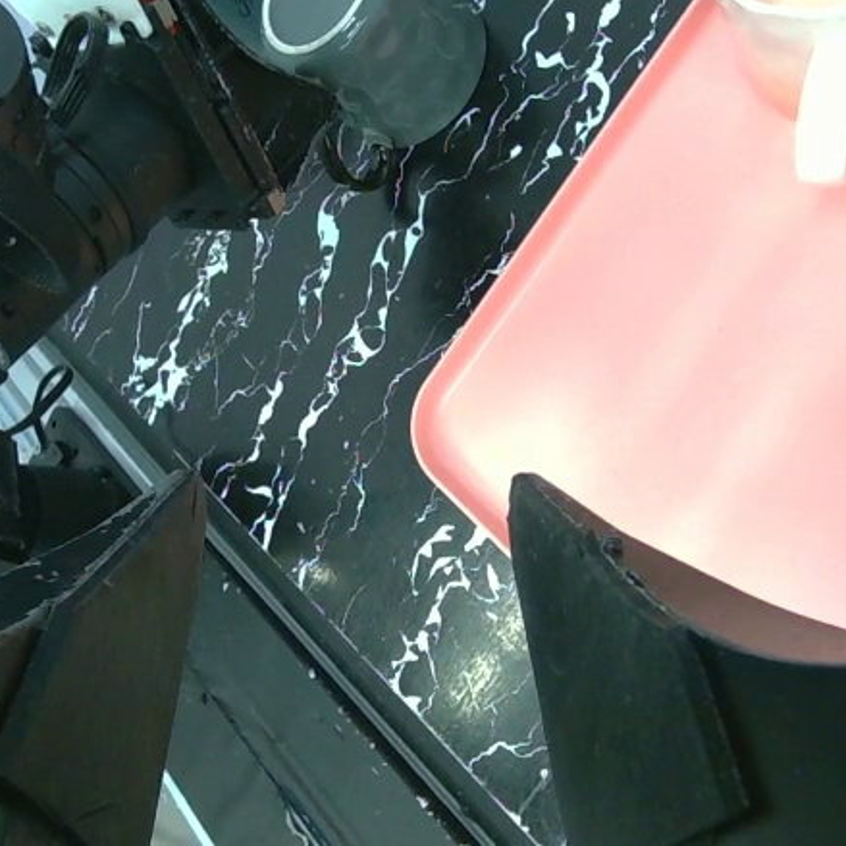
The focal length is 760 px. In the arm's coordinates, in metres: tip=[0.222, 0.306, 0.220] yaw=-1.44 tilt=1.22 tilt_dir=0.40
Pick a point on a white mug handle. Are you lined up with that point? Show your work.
White mug handle: at (833, 128)
Going straight down, the gripper lands at: (663, 539)
Offset right in the image ≈ 0.085 m
Offset up in the image ≈ 0.112 m
Image right, in the arm's axes = (cos(yaw), sin(yaw)) = (cos(-1.44), sin(-1.44)) = (0.130, -0.991)
Image up, in the arm's axes = (-sin(yaw), cos(yaw)) = (0.991, 0.130)
Move = offset right × image right + offset up × image up = 0.085 × (0.130, -0.991) + 0.112 × (0.991, 0.130) = (0.122, -0.070) m
Target = tip + move = (0.222, 0.306) + (0.122, -0.070) = (0.344, 0.236) m
Distance to move = √(0.122² + (-0.070)²) = 0.141 m
Lined up (within 0.02 m)? 0.141 ≥ 0.02, so no
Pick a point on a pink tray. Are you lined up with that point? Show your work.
Pink tray: at (717, 345)
Going straight down, the gripper lands at: (663, 539)
Offset right in the image ≈ 0.031 m
Offset up in the image ≈ 0.075 m
Image right, in the arm's axes = (cos(yaw), sin(yaw)) = (cos(-1.44), sin(-1.44)) = (0.130, -0.991)
Image up, in the arm's axes = (-sin(yaw), cos(yaw)) = (0.991, 0.130)
Move = offset right × image right + offset up × image up = 0.031 × (0.130, -0.991) + 0.075 × (0.991, 0.130) = (0.078, -0.021) m
Target = tip + move = (0.222, 0.306) + (0.078, -0.021) = (0.300, 0.285) m
Distance to move = √(0.078² + (-0.021)²) = 0.081 m
Lined up (within 0.02 m)? 0.081 ≥ 0.02, so no
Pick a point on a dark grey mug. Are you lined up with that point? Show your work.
Dark grey mug: at (363, 22)
Going straight down, the gripper lands at: (663, 539)
Offset right in the image ≈ -0.079 m
Offset up in the image ≈ 0.228 m
Image right, in the arm's axes = (cos(yaw), sin(yaw)) = (cos(-1.44), sin(-1.44)) = (0.130, -0.991)
Image up, in the arm's axes = (-sin(yaw), cos(yaw)) = (0.991, 0.130)
Move = offset right × image right + offset up × image up = -0.079 × (0.130, -0.991) + 0.228 × (0.991, 0.130) = (0.216, 0.108) m
Target = tip + move = (0.222, 0.306) + (0.216, 0.108) = (0.438, 0.414) m
Distance to move = √(0.216² + 0.108²) = 0.241 m
Lined up (within 0.02 m)? 0.241 ≥ 0.02, so no
